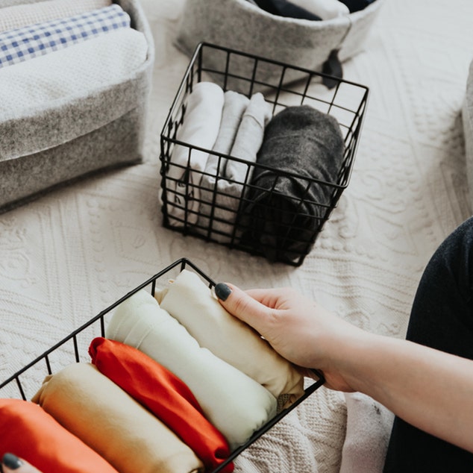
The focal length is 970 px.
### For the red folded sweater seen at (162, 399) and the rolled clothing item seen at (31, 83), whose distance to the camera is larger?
Probably the rolled clothing item.

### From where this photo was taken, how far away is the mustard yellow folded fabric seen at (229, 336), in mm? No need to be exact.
Approximately 774 millimetres.

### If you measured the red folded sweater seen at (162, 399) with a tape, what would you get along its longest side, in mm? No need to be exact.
I'd guess 144 millimetres.

